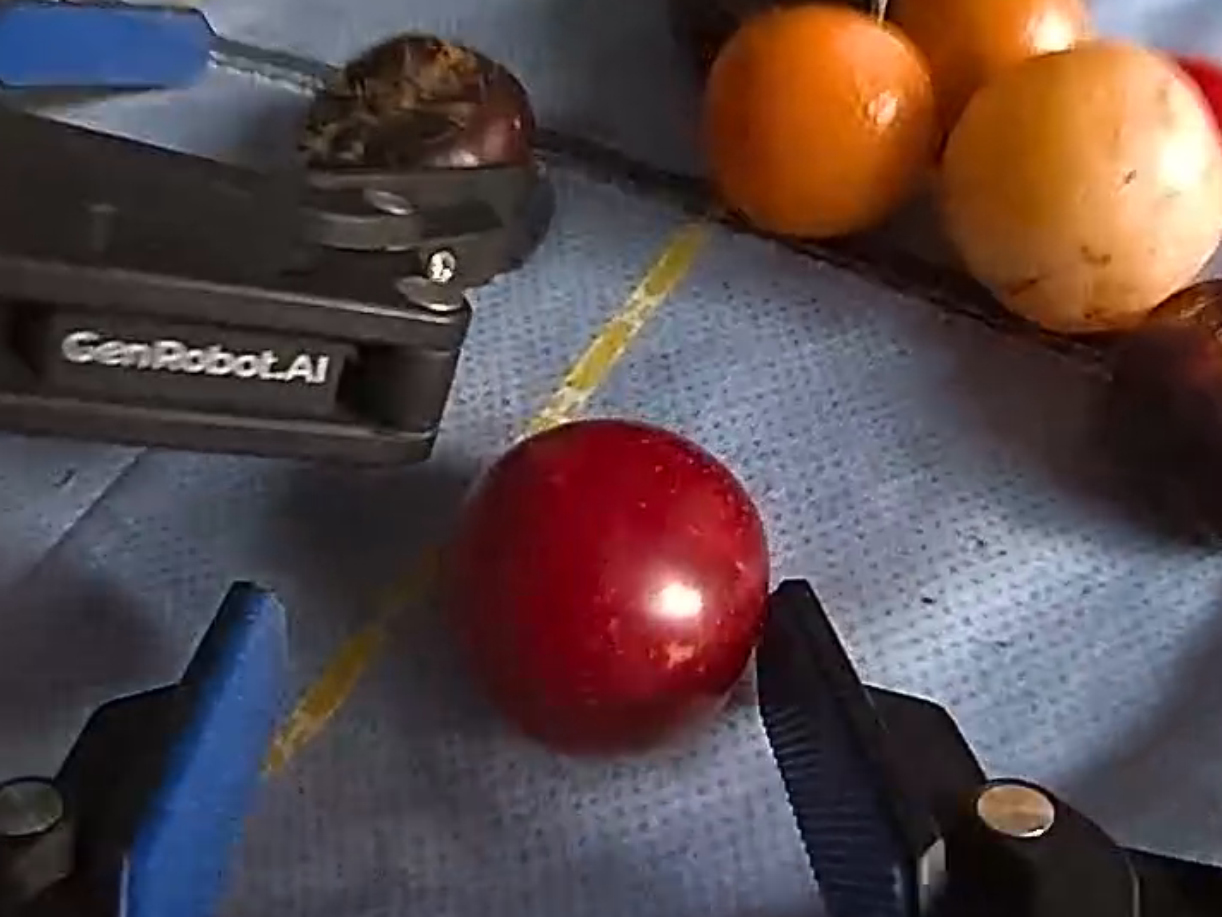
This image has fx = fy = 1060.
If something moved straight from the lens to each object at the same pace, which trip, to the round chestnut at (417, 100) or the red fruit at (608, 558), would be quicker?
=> the red fruit
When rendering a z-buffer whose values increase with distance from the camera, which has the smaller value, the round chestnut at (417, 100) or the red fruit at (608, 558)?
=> the red fruit
